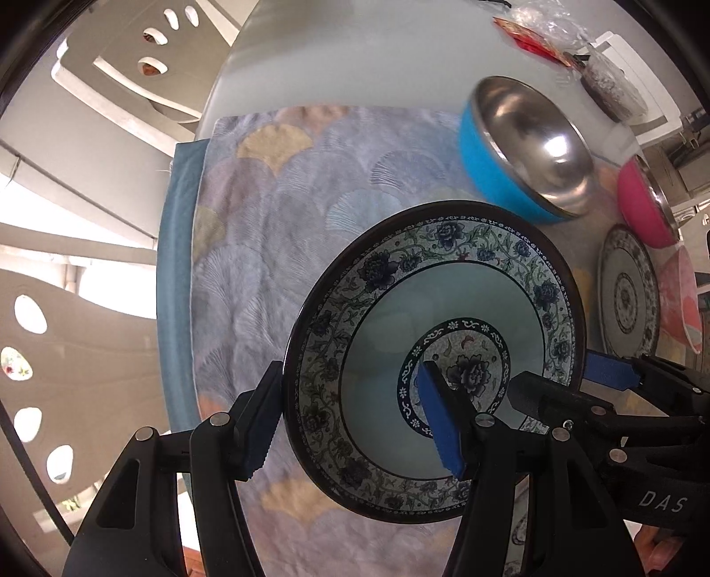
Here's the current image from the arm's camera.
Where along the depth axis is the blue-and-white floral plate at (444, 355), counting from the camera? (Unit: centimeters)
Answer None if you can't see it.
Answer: 13.1 cm.
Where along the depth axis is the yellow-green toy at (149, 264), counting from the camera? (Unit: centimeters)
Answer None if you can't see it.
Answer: None
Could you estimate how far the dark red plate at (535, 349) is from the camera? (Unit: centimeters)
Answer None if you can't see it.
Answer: None
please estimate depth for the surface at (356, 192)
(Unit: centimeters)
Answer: 19.1 cm.
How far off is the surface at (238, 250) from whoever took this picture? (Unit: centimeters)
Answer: 18.3 cm.
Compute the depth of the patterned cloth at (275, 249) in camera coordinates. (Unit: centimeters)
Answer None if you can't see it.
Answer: 18.5 cm.
